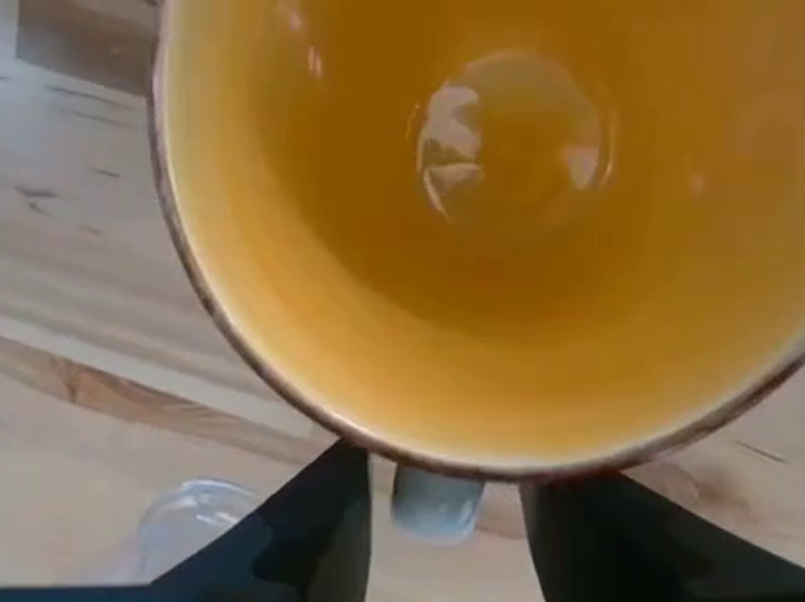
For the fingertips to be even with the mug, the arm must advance 2.2 in.
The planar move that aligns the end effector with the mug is 0.9 in to the right and 1.3 in up.
